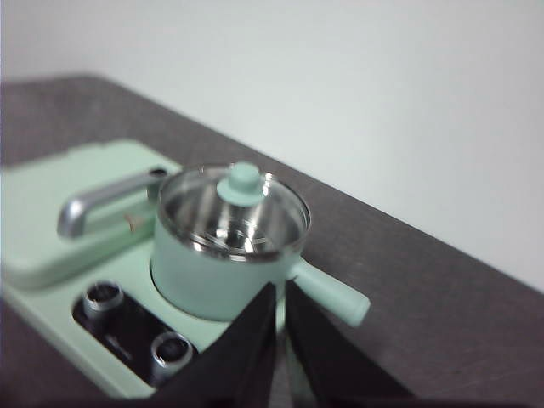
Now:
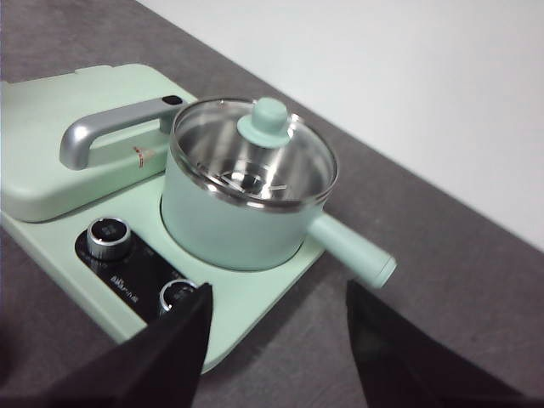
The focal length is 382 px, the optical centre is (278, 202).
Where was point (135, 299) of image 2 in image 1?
[129, 356]
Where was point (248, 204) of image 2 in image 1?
[231, 258]
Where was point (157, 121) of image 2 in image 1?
[145, 191]
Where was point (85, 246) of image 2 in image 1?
[81, 310]
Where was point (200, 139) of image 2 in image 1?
[184, 204]
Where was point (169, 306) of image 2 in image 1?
[162, 360]
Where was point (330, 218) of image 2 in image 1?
[307, 264]
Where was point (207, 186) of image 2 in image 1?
[193, 245]
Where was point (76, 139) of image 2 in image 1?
[73, 214]
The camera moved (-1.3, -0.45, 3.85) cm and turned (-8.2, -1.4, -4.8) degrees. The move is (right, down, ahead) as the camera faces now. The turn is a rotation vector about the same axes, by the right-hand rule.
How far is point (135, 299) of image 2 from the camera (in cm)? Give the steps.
Match in image 1: (129, 356)
Lens distortion: small
Without the rotation = (129, 356) rotated by (8.2, 1.4, 4.8) degrees = (136, 283)
Shift in y = 283 - 299 = -16 px
Pixels from centre = 283 - 202 = 81 px
Depth = (focal length × move down - pixels from centre × move ahead) / shift = (382 × (-0.45) - 81 × 3.85) / (-16) = (-171.9 - 311.85) / (-16) = -483.75 / (-16) = 30.2 cm
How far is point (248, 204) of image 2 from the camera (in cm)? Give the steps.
Match in image 1: (231, 258)
Lens distortion: small
Without the rotation = (231, 258) rotated by (8.2, 1.4, 4.8) degrees = (239, 199)
Shift in x = 239 - 248 = -9 px, too small to triangulate
Depth by eye ≈ 30.1 cm
